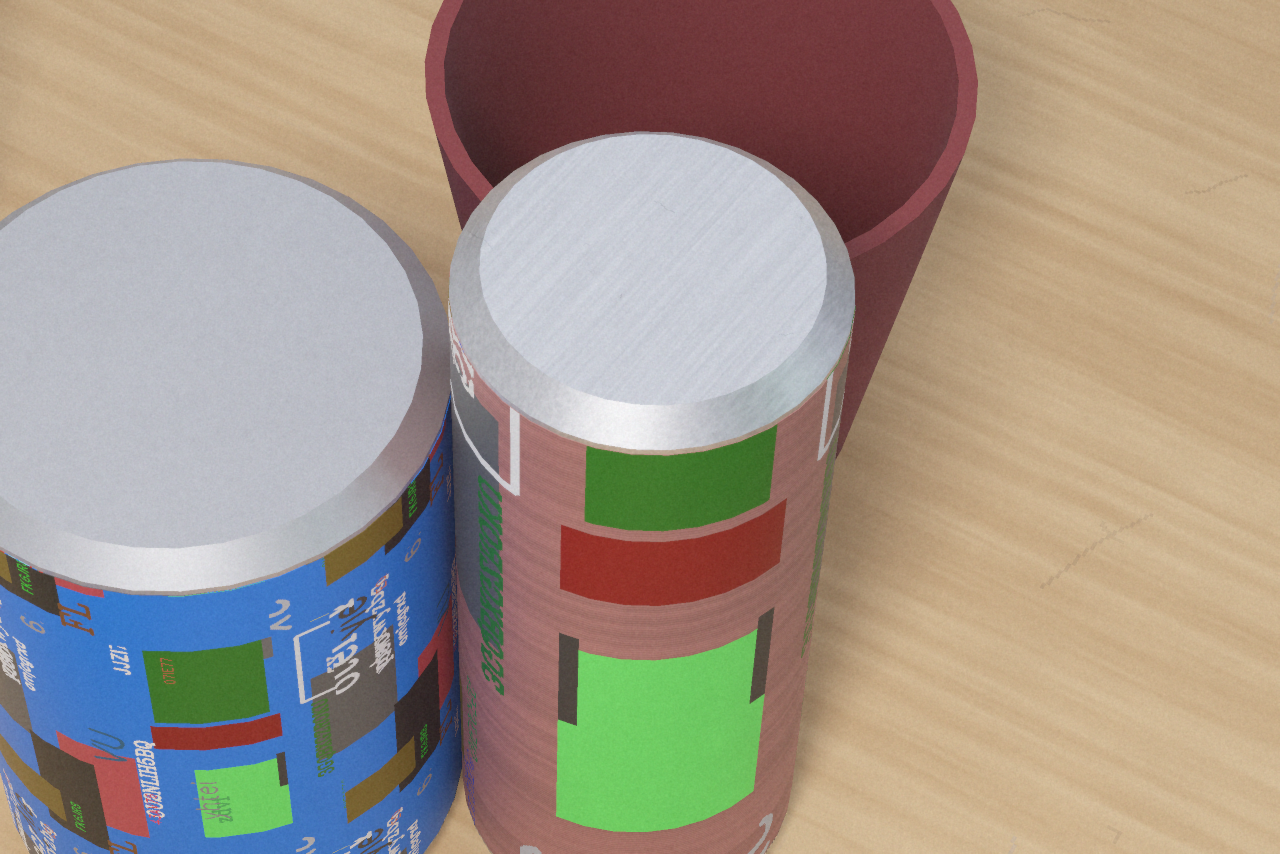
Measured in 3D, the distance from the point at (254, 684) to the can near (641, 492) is 6.5 centimeters.
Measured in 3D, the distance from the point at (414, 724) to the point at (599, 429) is 9.0 centimeters.
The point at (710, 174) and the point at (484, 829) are 13.2 centimeters apart.
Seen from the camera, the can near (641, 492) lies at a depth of 41.7 centimeters.
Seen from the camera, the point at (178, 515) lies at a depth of 42.6 centimeters.
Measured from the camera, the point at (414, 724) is 48.3 centimeters away.
